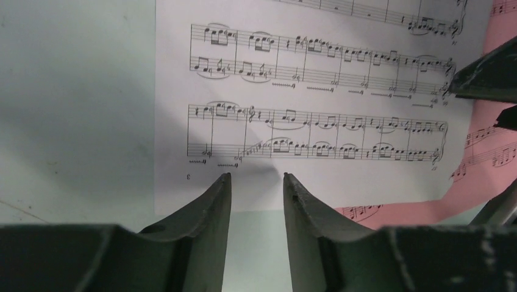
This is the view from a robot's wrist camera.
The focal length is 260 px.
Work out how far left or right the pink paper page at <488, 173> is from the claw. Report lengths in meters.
Right: 0.188 m.
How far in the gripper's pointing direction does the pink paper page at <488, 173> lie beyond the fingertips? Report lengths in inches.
1.5 in.
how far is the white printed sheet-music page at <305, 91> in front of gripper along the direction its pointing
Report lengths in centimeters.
4.3 cm.
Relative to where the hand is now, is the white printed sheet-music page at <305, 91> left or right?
Right.
